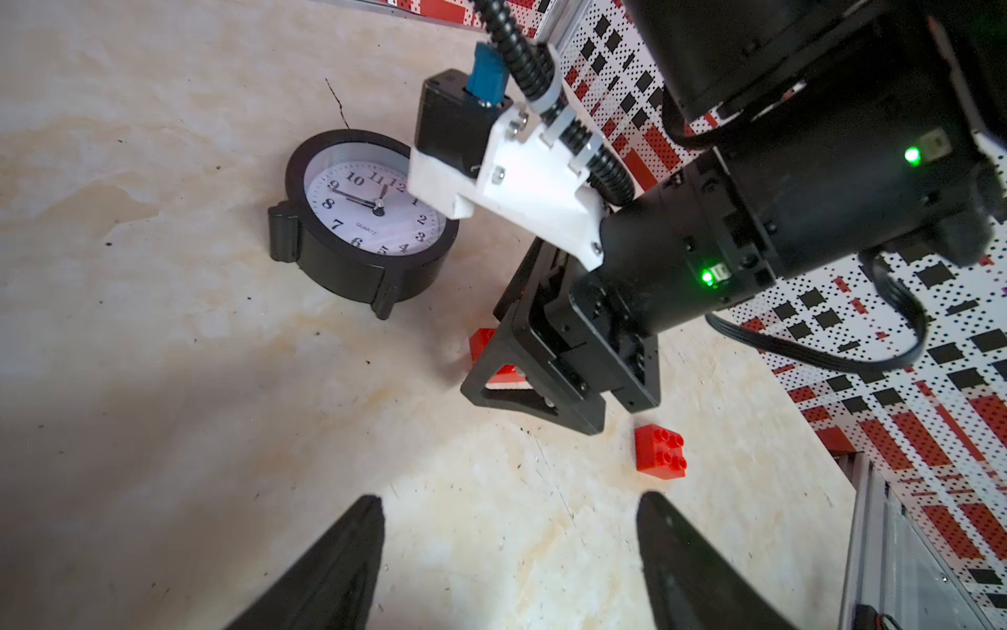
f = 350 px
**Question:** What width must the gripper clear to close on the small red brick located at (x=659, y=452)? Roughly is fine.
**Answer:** Looks like 37 millimetres.

